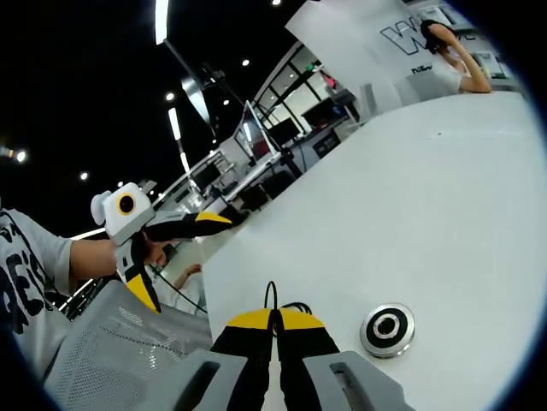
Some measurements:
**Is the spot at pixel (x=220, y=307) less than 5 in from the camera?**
no

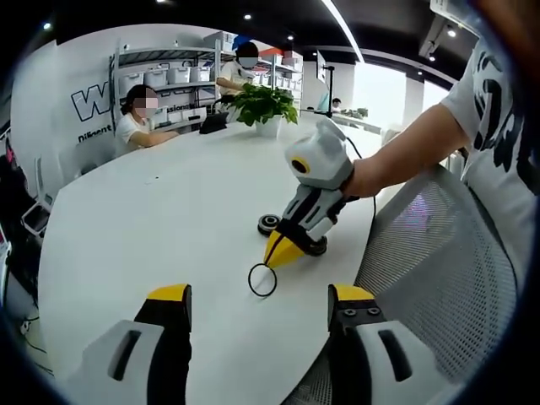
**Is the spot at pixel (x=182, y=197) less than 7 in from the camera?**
no

